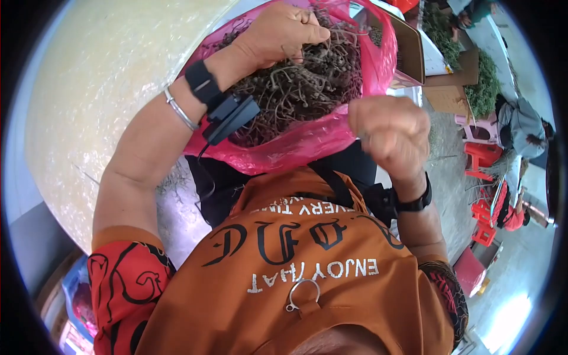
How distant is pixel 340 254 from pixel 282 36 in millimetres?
228

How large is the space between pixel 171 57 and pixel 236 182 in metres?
0.274

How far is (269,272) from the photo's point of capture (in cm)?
14.9

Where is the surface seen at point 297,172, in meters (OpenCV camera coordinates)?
(0.029, -0.015, 0.374)

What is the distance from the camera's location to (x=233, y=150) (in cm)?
24.6

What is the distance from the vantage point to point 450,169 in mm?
1166

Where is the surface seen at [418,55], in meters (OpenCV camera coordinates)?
(0.367, -0.338, 0.297)

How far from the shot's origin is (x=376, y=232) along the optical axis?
185 millimetres

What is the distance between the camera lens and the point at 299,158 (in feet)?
0.848

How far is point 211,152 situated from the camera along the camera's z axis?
0.812 ft

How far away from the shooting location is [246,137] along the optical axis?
293mm

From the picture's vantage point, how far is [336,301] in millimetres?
124

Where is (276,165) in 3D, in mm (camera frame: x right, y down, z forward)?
(-9, -22, 265)

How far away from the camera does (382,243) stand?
17.5cm

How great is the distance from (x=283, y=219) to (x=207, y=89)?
0.168m
